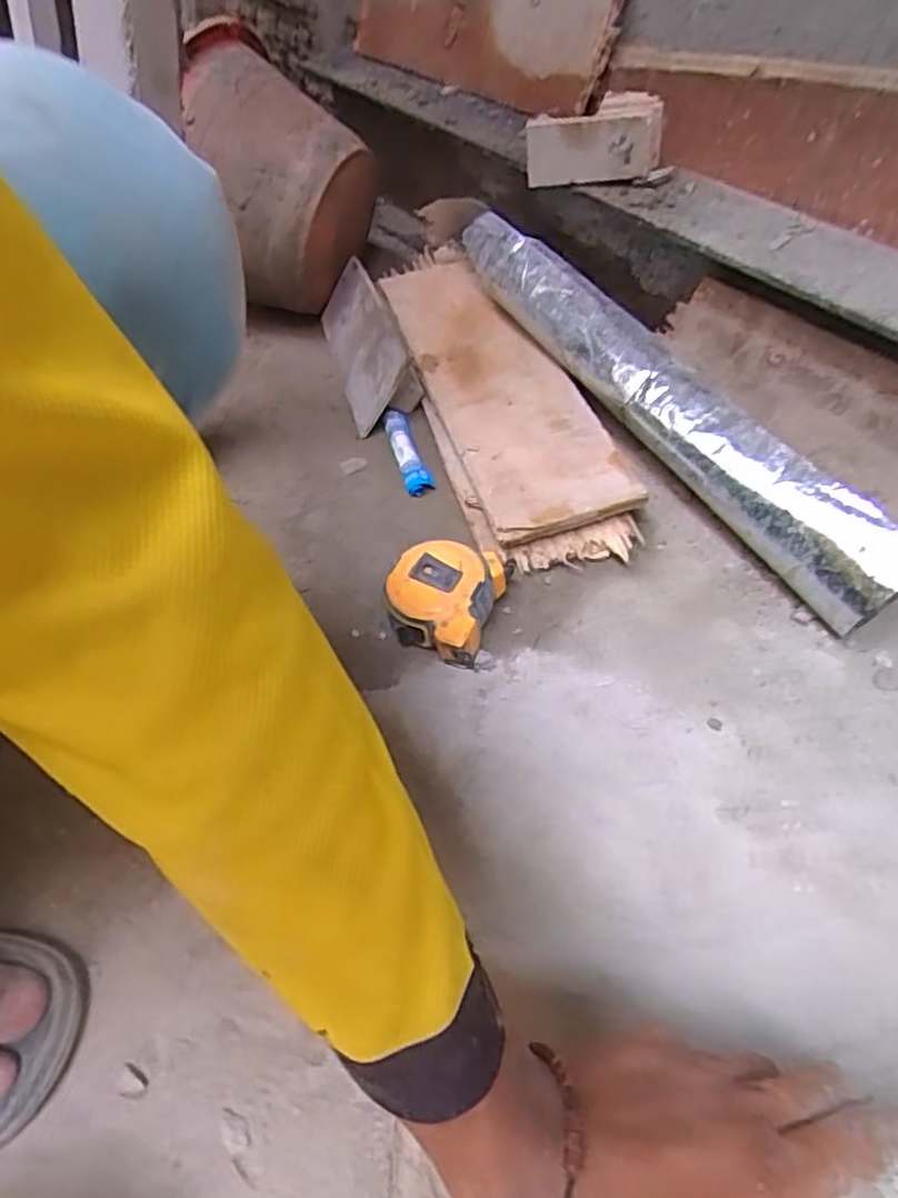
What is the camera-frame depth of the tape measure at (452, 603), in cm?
50.5
